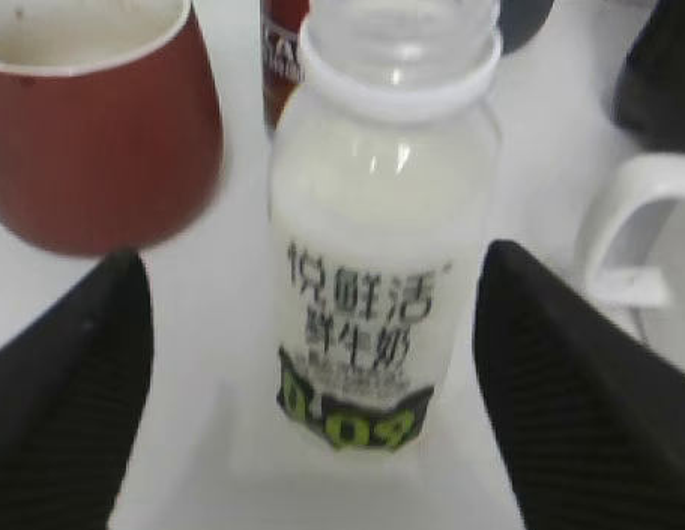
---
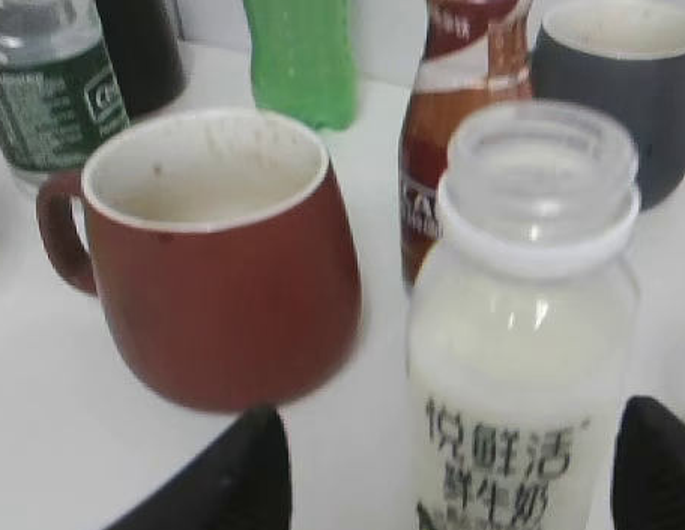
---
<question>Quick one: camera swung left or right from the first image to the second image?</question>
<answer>Left.</answer>
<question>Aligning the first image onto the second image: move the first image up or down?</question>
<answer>Down.</answer>
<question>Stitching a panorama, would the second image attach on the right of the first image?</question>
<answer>No.</answer>
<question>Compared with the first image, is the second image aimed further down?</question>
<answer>No.</answer>
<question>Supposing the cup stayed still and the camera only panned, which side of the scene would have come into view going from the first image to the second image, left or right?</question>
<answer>Left.</answer>
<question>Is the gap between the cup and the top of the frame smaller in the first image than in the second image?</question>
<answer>Yes.</answer>
